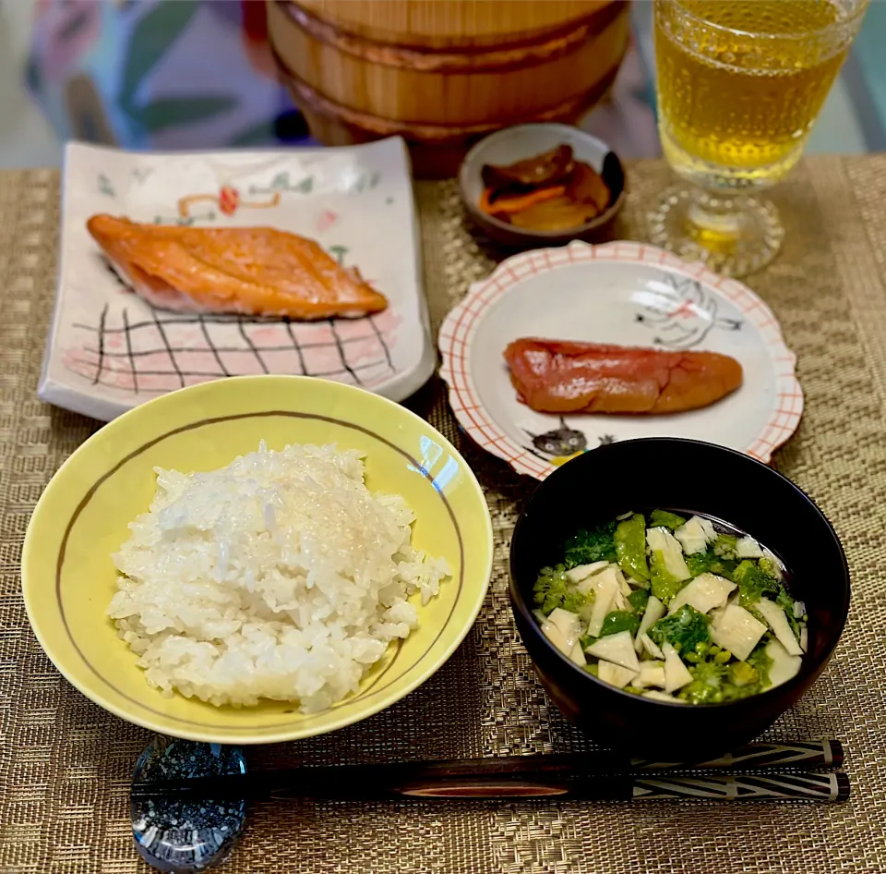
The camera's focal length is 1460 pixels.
What gripper opening do I need for the small dark bowl seen at 685,492? Tell me briefly.
Answer:
Just about 4.3in.
How long would the grilled salmon fillet seen at 233,270 be if I held it up to a ruler? Answer in a sentence.
Answer:
My estimate is 4.9in.
Need the rectangular white plate seen at 210,347's length. Tell me briefly.
Answer:
Probably 6.1in.
Which would measure longer end to end, the red rim pattern plate seen at 625,319 or the wooden chopstick seen at 541,779? Answer in a sentence.
Answer:
The wooden chopstick is the larger one.
which one closer to camera, the small dark bowl seen at 685,492 or the rectangular white plate seen at 210,347? Answer in a sentence.
Answer:
The small dark bowl is nearer the lens.
